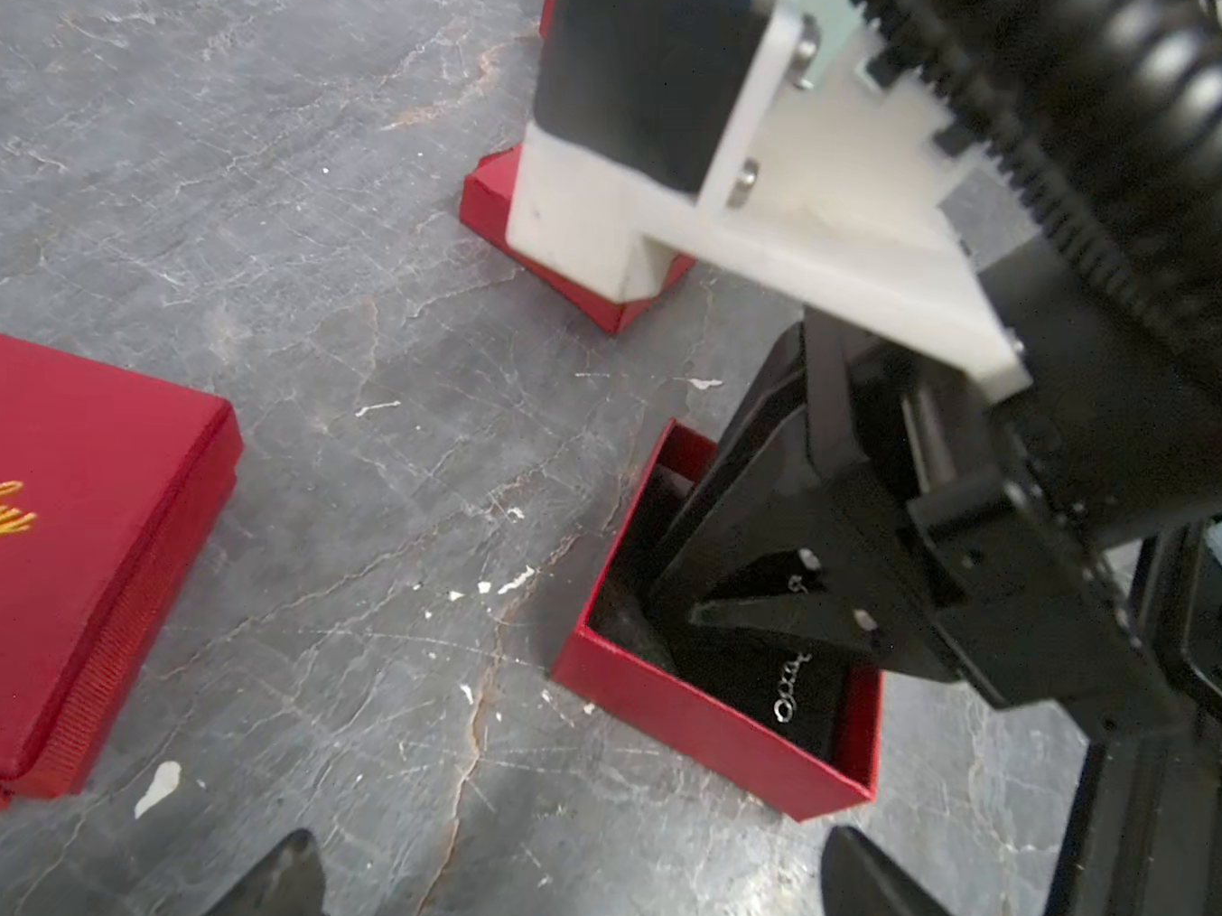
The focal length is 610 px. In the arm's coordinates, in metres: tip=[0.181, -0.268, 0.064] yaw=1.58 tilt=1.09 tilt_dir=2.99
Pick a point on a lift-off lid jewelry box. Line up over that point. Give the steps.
Lift-off lid jewelry box: pixel (704, 739)
Going straight down, the gripper lands at: (492, 884)
Error right in the image ≈ 0.052 m
Error up in the image ≈ 0.032 m
Image right, in the arm's axes = (cos(yaw), sin(yaw)) = (cos(1.58), sin(1.58)) = (-0.009, 1.000)
Image up, in the arm's axes = (-sin(yaw), cos(yaw)) = (-1.000, -0.009)
Move = error right * image right + error up * image up = 0.052 * (-0.009, 1.000) + 0.032 * (-1.000, -0.009) = (-0.032, 0.052) m
Target = tip + move = (0.181, -0.268) + (-0.032, 0.052) = (0.149, -0.216) m
Length of the move = sqrt((-0.032)^2 + 0.052^2) = 0.061 m
Lined up before moving (within 0.02 m)? 0.061 >= 0.02, so no
